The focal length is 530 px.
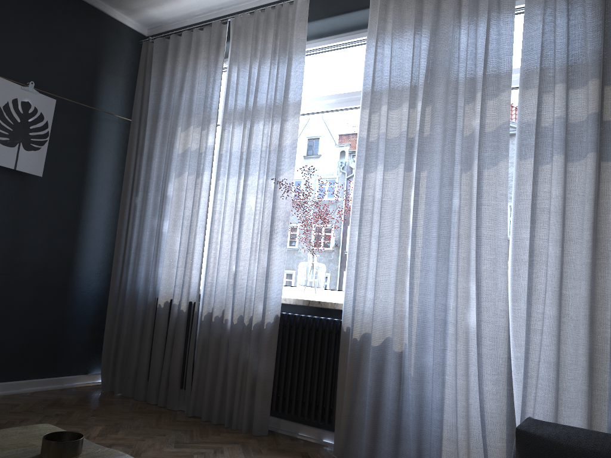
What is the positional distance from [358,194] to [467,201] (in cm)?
64

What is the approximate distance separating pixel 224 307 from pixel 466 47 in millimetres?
2128

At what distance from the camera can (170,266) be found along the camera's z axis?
3.81 meters

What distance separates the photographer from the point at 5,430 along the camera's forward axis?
3.60ft

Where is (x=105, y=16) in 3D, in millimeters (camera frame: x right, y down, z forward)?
(-1599, -1767, 4239)

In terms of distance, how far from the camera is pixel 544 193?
246cm

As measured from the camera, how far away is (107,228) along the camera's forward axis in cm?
429

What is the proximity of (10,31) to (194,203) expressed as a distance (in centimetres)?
170

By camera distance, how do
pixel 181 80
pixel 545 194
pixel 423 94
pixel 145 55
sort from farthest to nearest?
1. pixel 145 55
2. pixel 181 80
3. pixel 423 94
4. pixel 545 194

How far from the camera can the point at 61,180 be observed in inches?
156

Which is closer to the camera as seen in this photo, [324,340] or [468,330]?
[468,330]

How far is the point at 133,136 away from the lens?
4210 mm

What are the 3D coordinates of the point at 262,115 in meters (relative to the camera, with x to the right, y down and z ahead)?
(-0.28, -0.81, 3.52)

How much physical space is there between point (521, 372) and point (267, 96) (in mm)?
2227

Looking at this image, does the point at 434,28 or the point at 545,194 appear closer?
the point at 545,194

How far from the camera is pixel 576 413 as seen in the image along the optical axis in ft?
7.57

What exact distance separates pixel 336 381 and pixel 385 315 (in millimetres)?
494

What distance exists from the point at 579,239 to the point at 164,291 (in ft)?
8.75

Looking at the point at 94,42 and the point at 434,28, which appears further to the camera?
the point at 94,42

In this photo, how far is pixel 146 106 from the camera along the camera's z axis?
4.22 metres

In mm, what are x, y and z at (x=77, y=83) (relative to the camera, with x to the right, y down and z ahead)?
(-1743, -1174, 4041)

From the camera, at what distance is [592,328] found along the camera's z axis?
230cm

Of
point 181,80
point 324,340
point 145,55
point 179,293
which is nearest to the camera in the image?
point 324,340
